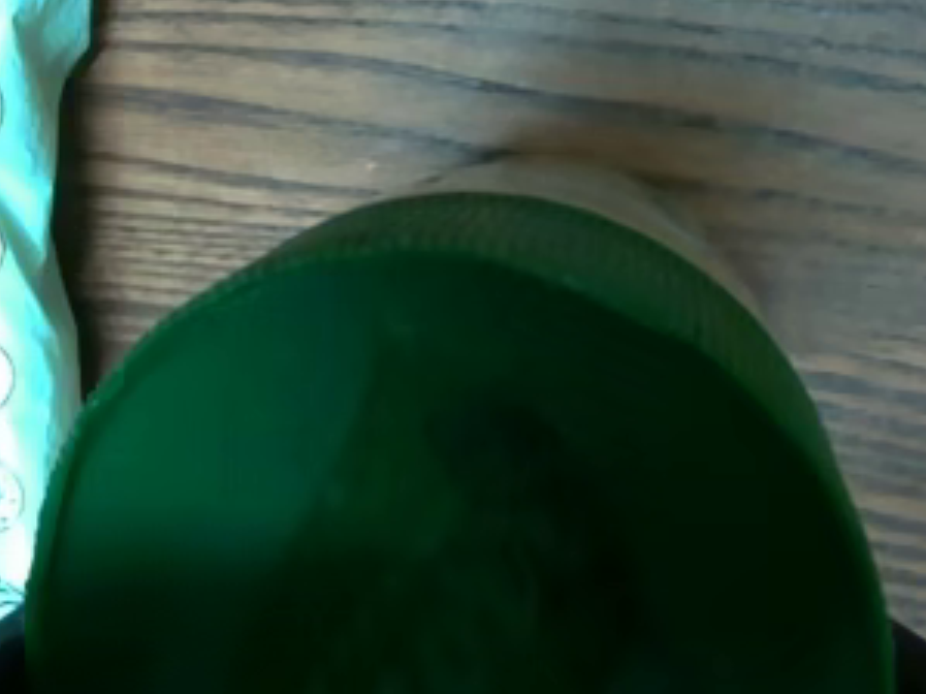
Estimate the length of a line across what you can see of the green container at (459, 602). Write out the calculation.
Physical size ≈ 5.5 cm
Edges: (44, 505), (850, 505)
Size in pixels = 850 − 44 = 806 px
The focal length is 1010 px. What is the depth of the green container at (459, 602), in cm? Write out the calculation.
Depth = focal length × physical size / size in pixels = 1010 × 5.5 / 806 = 6.9 cm
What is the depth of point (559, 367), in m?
0.065
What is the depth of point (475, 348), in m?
0.065
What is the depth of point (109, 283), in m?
0.165
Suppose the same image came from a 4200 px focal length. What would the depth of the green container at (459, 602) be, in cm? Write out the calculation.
Depth = focal length × physical size / size in pixels = 4200 × 5.5 / 806 = 28.7 cm
